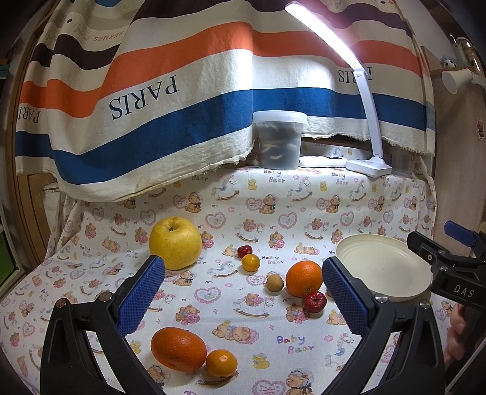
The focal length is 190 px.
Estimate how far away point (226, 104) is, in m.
0.253
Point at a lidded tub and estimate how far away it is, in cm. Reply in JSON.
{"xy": [280, 140], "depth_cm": 31.3}
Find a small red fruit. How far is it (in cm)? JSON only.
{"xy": [315, 301], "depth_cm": 18.7}
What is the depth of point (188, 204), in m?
0.324
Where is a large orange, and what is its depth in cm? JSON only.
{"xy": [179, 349], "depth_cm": 10.9}
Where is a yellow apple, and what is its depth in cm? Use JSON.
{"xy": [175, 242], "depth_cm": 24.8}
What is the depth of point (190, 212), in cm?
32.7
